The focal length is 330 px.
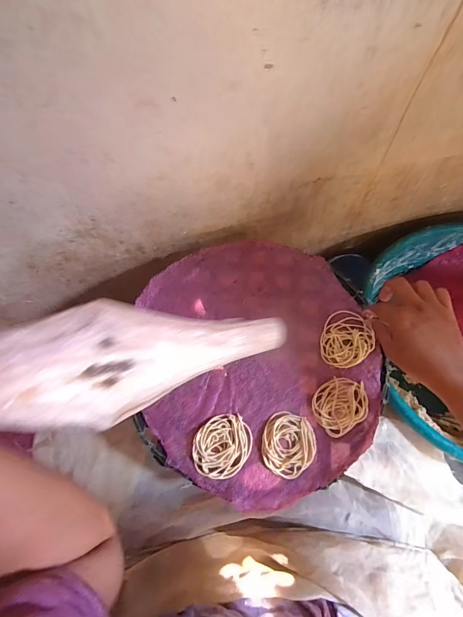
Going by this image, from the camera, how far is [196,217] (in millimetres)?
507

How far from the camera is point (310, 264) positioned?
512mm

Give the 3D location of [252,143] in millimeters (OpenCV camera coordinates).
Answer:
(26, -207, 413)

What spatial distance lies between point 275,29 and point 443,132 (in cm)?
31.1

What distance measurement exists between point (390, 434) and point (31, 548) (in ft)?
1.584

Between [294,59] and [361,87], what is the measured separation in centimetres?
9.2

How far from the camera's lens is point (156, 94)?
333mm

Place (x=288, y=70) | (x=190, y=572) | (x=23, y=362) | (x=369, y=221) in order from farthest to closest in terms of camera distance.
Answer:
(x=369, y=221) > (x=190, y=572) > (x=288, y=70) > (x=23, y=362)

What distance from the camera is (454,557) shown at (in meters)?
0.554

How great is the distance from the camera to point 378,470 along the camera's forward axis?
475 mm

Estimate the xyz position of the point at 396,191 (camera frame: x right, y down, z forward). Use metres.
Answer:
(0.284, -0.201, 0.568)

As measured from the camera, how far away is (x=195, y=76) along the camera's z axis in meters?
0.326

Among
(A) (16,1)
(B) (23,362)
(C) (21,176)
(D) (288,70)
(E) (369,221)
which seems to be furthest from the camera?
(E) (369,221)

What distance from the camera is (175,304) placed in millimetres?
499

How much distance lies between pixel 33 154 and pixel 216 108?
20.5 cm

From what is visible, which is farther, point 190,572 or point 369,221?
point 369,221

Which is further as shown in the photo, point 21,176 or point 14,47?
point 21,176

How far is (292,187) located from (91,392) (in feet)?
1.410

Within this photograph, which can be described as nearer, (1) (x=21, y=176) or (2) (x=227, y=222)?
(1) (x=21, y=176)

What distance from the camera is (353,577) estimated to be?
425 mm

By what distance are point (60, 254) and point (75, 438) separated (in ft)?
0.923

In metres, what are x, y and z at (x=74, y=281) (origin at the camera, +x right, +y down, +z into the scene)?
(-0.278, -0.048, 0.585)

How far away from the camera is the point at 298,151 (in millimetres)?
439
